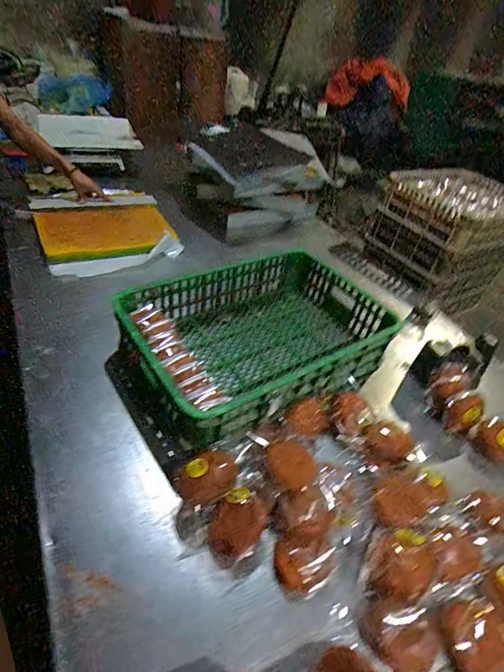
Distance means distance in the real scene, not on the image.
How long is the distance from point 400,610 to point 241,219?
4.359 feet

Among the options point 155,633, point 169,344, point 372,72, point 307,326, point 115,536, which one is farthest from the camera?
point 372,72

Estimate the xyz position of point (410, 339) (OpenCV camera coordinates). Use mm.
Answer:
(476, 12, 1173)

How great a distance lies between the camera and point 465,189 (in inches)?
67.63

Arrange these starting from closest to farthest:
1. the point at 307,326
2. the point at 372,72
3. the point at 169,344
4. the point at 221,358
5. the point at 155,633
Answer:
the point at 155,633
the point at 169,344
the point at 221,358
the point at 307,326
the point at 372,72

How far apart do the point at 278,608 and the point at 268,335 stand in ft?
2.123

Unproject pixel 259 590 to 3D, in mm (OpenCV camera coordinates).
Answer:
(13, 400, 616)

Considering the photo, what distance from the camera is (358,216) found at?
162.7 cm

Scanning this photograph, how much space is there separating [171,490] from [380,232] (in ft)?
4.427

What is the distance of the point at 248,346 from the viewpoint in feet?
3.433

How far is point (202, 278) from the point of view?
1044 mm

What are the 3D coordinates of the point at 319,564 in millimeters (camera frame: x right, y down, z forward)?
(109, 366, 629)

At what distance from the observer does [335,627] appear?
57.6 cm

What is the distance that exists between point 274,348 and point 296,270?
299 mm

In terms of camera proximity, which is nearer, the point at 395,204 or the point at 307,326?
the point at 307,326

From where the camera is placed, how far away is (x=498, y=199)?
5.976 ft

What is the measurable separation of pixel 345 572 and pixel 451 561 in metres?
0.181

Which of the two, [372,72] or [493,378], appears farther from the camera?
[372,72]

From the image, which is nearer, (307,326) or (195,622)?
(195,622)

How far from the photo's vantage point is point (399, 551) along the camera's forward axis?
24.34 inches

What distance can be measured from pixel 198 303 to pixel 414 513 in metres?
0.695

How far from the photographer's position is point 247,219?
155.7 centimetres

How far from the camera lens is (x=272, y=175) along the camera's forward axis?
4.803 feet
